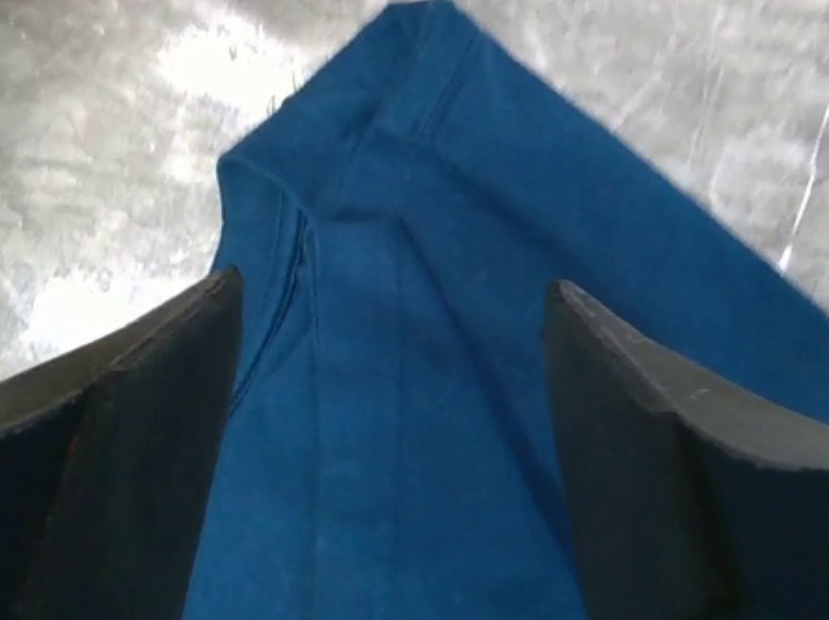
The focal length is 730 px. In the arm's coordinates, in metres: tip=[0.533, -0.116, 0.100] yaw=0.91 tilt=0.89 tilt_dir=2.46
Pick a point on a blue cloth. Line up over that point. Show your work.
Blue cloth: pixel (408, 207)
Going straight down, the gripper lands at: (396, 266)
Gap right in the image ≈ 0.004 m
Gap up in the image ≈ 0.018 m
Image right, in the arm's axes = (cos(yaw), sin(yaw)) = (cos(0.91), sin(0.91)) = (0.614, 0.790)
Image up, in the arm's axes = (-sin(yaw), cos(yaw)) = (-0.790, 0.614)
Move = gap right × image right + gap up × image up = 0.004 × (0.614, 0.790) + 0.018 × (-0.790, 0.614) = (-0.012, 0.014) m
Target = tip + move = (0.533, -0.116) + (-0.012, 0.014) = (0.521, -0.102) m
Length of the move = √((-0.012)² + 0.014²) = 0.018 m
Lined up before the move (within 0.02 m)? 0.018 < 0.02, so yes
